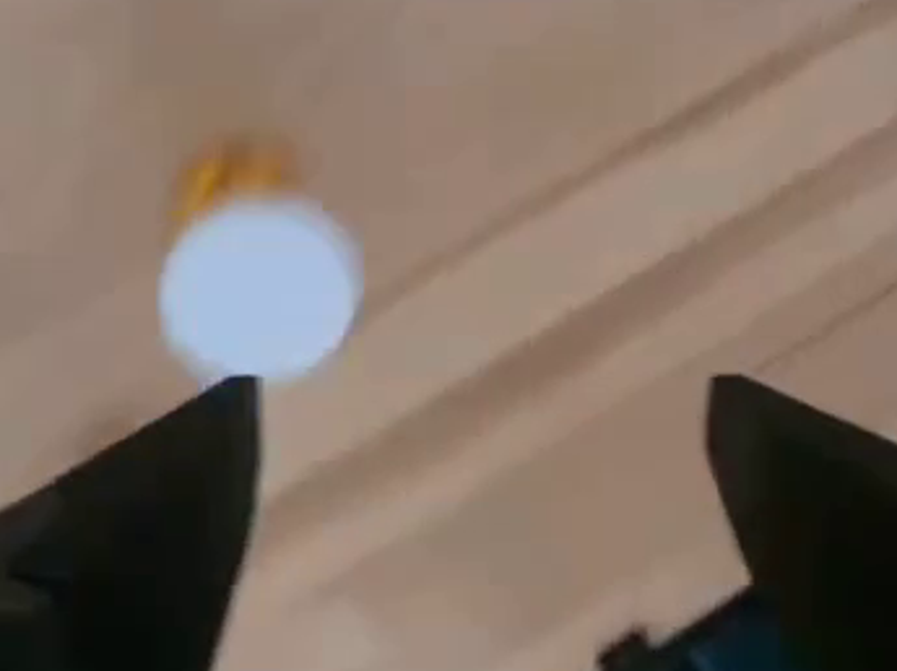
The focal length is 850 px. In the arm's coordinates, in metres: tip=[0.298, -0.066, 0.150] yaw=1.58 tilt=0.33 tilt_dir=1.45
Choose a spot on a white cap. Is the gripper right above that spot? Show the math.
White cap: at (263, 284)
Going straight down, the gripper lands at: (272, 139)
Error right in the picture ≈ -0.015 m
Error up in the picture ≈ -0.018 m
Picture right, in the arm's axes = (cos(yaw), sin(yaw)) = (cos(1.58), sin(1.58)) = (-0.009, 1.000)
Picture up, in the arm's axes = (-sin(yaw), cos(yaw)) = (-1.000, -0.009)
Move = error right × picture right + error up × picture up = -0.015 × (-0.009, 1.000) + (-0.018) × (-1.000, -0.009) = (0.018, -0.015) m
Goal = tip + move = (0.298, -0.066) + (0.018, -0.015) = (0.316, -0.081) m
Distance to move = √(0.018² + (-0.015)²) = 0.023 m
Lined up (within 0.02 m)? 0.023 ≥ 0.02, so no
